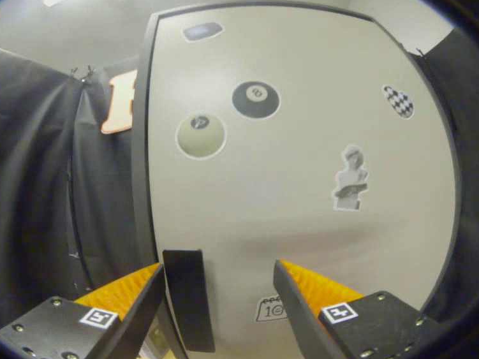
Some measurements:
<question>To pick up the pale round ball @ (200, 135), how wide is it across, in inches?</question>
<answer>1.5</answer>
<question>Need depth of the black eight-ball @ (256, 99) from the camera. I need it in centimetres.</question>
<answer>15.1</answer>
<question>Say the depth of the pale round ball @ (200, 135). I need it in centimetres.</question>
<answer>15.2</answer>
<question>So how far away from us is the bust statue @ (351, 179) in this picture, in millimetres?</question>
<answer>150</answer>
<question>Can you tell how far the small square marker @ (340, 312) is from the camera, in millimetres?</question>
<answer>65</answer>
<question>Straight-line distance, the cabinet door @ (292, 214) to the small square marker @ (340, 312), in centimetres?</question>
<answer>9.4</answer>
